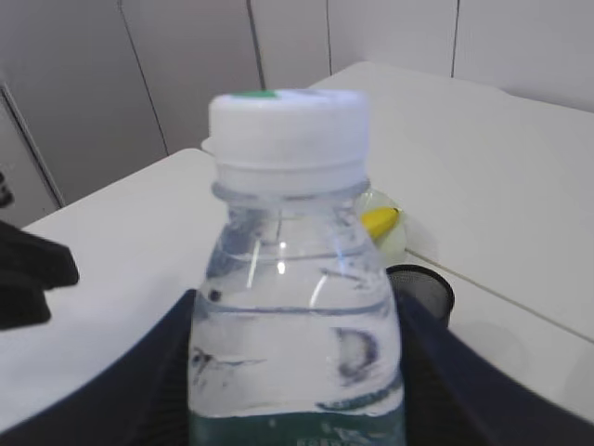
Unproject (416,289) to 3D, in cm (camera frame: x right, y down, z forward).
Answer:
(13.1, 9.4, 51.1)

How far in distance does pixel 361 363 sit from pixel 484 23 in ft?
3.741

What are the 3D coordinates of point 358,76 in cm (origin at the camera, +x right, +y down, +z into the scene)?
(16.1, -34.7, 123.4)

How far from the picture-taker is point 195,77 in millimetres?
1606

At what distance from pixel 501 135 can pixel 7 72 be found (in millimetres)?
1231

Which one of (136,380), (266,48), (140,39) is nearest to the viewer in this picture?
(136,380)

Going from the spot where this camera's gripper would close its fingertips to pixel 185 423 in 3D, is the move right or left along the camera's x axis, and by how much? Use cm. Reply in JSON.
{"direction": "left", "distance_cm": 2.2}

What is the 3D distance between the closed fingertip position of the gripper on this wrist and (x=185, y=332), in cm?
3.5

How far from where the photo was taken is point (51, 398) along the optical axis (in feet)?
1.759

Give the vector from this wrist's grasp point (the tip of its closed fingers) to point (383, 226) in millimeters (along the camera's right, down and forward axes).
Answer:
(123, 5, 535)

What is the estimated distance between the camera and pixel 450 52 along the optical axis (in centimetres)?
114.1

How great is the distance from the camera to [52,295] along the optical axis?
67.6cm

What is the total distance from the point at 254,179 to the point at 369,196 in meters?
0.645

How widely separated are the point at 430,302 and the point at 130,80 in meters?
1.310

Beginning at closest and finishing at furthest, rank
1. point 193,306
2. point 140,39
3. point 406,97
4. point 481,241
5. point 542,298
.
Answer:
1. point 193,306
2. point 542,298
3. point 481,241
4. point 406,97
5. point 140,39

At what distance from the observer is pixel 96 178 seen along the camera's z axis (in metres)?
1.503

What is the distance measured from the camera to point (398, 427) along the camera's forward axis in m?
0.091

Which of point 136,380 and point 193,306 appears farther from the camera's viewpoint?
point 193,306

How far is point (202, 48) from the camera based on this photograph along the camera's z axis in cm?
157.1

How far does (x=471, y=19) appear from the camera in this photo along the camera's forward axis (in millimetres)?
1066

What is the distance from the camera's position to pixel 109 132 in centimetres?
148.7

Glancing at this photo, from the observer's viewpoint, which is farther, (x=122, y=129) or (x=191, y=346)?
(x=122, y=129)

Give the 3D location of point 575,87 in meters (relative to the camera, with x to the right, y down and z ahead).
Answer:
(0.586, -0.248, 0.972)

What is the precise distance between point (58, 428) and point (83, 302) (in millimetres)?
662

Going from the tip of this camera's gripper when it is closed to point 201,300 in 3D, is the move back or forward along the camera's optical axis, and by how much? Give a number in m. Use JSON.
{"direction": "back", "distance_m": 0.025}

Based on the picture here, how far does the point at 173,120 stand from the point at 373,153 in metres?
0.974

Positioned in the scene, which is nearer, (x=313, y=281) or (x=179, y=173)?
(x=313, y=281)
